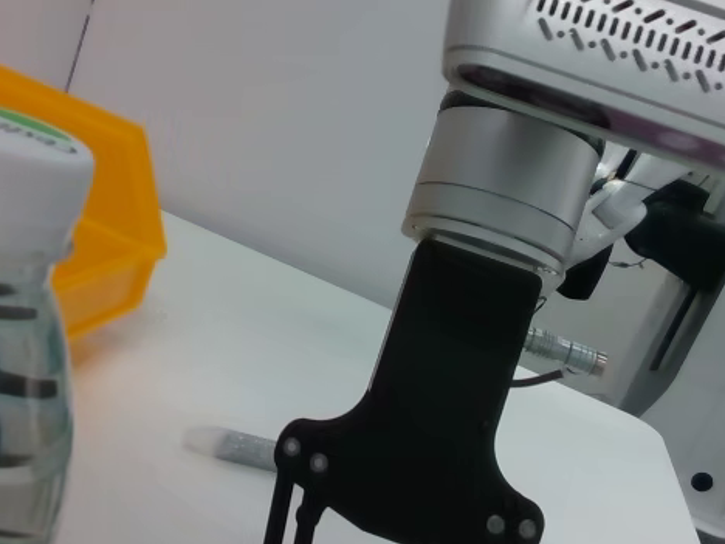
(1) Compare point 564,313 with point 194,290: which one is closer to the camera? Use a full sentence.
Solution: Point 564,313 and point 194,290 differ in depth, and the closer of them is point 194,290.
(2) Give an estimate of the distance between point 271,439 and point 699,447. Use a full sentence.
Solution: The distance separating point 271,439 and point 699,447 is roughly 70.9 inches.
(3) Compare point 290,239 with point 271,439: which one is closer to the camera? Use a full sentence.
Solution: Depth-wise, of point 290,239 and point 271,439, the nearer is point 271,439.
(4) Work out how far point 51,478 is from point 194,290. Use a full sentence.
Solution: The vector from point 51,478 to point 194,290 has a length of 19.9 inches.
